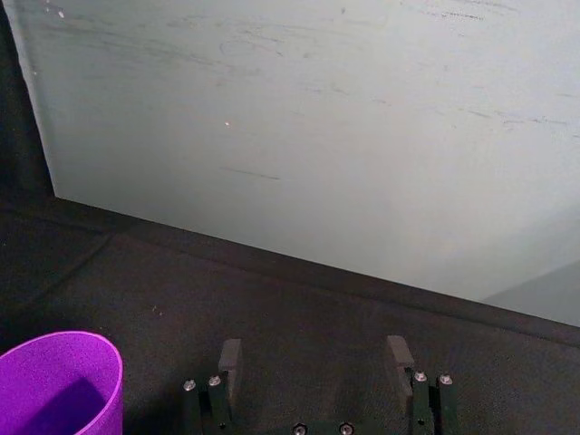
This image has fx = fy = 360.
Query: From where this photo was taken, how far away is pixel (189, 318)? Roughly is fine.
Result: 318 mm
Query: Pixel (312, 73) and pixel (385, 270): which one is nearer to the camera?
Result: pixel (312, 73)
Query: Of pixel (113, 409) and pixel (514, 347), is the latter farther from the camera? Answer yes or no.
Result: yes
Query: Is the separation between pixel (187, 33) and the camera under 1000 mm? Answer yes or no.
Result: yes
Query: What is the direct line distance between pixel (113, 409) and pixel (514, 347)? Roughly is fine.
Result: 338 mm
Query: Estimate, in the real 3D scene, the distance from pixel (385, 270) to pixel (187, 33). Roughly is fine.
Result: 588 mm
